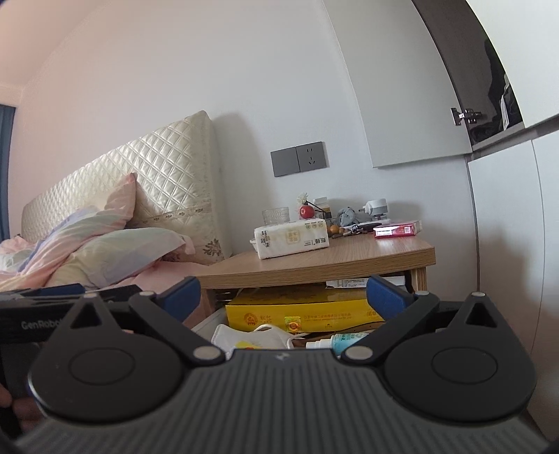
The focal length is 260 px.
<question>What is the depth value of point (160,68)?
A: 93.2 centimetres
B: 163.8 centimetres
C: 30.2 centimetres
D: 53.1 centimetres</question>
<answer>A</answer>
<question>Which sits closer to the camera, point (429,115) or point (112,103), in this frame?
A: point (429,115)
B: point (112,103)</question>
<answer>A</answer>
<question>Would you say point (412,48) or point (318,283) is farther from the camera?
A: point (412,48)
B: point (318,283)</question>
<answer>A</answer>
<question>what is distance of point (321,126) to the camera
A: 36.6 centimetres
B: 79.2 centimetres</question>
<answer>B</answer>
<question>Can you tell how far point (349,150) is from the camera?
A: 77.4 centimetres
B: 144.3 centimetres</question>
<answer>A</answer>
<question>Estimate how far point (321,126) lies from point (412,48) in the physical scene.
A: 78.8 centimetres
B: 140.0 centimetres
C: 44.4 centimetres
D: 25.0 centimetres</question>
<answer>C</answer>
